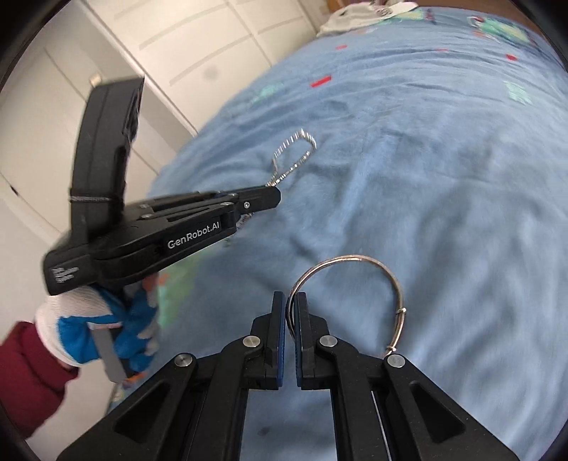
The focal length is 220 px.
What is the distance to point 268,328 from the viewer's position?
87 millimetres

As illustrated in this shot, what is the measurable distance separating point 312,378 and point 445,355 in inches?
3.07

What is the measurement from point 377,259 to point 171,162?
2.188ft

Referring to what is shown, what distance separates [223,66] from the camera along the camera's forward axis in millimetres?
876

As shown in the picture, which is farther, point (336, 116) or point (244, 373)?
point (336, 116)

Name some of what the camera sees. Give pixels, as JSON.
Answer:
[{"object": "silver bangle", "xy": [355, 284]}, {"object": "necklace", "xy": [296, 151]}]

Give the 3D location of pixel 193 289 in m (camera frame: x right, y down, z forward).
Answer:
(-0.098, 0.048, 0.206)

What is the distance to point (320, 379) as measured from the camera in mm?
65

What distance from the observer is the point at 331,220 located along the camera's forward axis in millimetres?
165

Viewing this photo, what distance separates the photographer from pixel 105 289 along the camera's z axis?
7.9 centimetres

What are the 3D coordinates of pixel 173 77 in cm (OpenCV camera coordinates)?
(-56.4, -80.5, 73.0)

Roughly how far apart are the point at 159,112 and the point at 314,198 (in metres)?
1.203

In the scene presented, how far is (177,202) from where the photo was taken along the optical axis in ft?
0.498

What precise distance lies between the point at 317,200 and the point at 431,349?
0.459 feet

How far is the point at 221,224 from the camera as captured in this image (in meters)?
0.115

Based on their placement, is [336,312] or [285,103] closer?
[336,312]

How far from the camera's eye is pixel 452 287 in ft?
0.319

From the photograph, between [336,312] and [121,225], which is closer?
[121,225]
